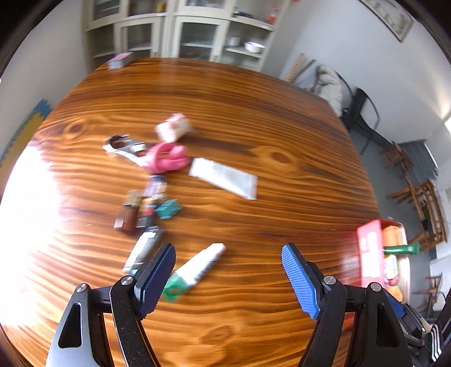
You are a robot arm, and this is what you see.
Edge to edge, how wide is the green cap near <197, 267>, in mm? That'd be about 28 mm.
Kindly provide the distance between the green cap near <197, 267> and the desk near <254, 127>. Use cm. The distance is about 29.5 cm.
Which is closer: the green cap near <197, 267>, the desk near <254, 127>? The green cap is closer to the camera.
